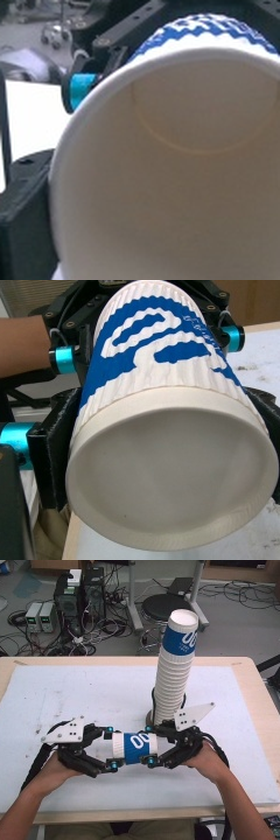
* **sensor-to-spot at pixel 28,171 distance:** 9.2 centimeters
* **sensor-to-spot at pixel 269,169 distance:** 12.6 centimeters
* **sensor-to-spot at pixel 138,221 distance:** 12.1 centimeters
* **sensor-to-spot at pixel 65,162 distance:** 8.6 centimeters
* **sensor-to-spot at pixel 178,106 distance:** 14.9 centimeters
